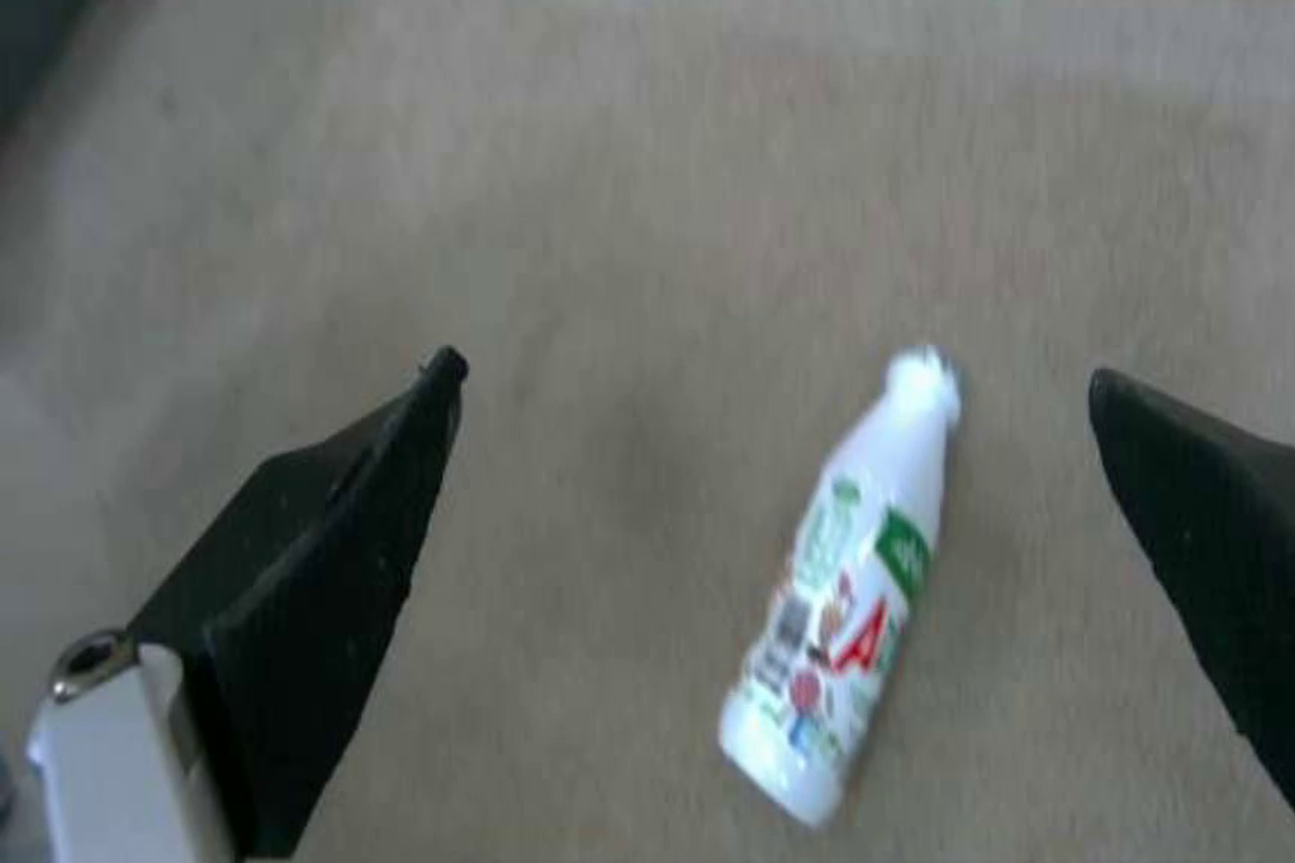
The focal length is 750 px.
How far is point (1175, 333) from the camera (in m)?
0.29
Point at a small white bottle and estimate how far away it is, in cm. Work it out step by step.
Pixel: (842, 601)
Endpoints: (790, 554), (916, 604)
Size in the image = √((916 − 790)² + (604 − 554)²) = 136 px
True size ≈ 4.6 cm
Depth = focal length × true size ÷ size in the image = 750 × 4.6 ÷ 136 = 25.4 cm
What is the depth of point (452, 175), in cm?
40.5
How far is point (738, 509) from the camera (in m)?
0.31
